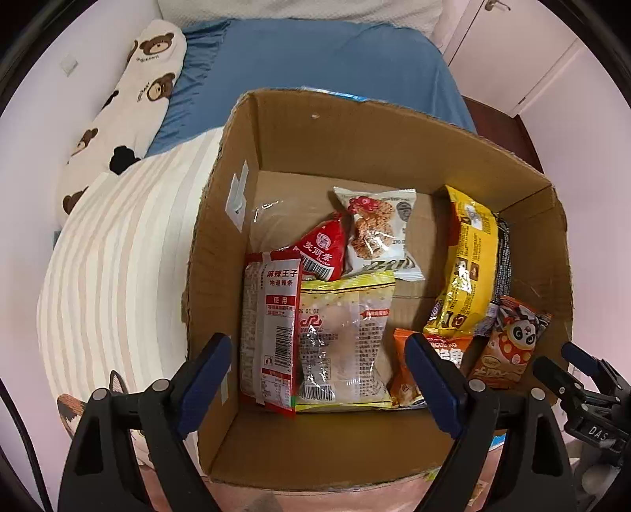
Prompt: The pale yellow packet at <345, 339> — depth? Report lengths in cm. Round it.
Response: Approx. 18 centimetres

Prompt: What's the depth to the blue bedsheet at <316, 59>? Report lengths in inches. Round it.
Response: Approx. 26 inches

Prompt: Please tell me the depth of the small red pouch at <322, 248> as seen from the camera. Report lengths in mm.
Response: Approx. 191 millimetres

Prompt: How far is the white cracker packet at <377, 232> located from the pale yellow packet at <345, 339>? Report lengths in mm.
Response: Approx. 91 millimetres

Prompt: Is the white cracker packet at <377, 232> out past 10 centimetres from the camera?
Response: Yep

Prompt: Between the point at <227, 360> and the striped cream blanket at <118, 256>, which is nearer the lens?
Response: The point at <227, 360>

